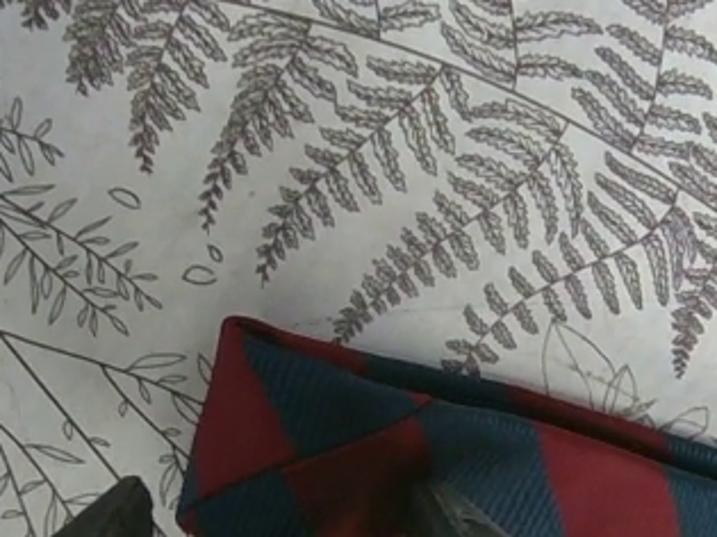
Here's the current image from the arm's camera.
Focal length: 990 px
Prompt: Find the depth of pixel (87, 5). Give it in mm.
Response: 149

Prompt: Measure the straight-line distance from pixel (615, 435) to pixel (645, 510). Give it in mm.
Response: 14

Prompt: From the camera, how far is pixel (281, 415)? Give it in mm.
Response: 157

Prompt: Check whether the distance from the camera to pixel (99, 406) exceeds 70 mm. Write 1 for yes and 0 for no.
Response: 1

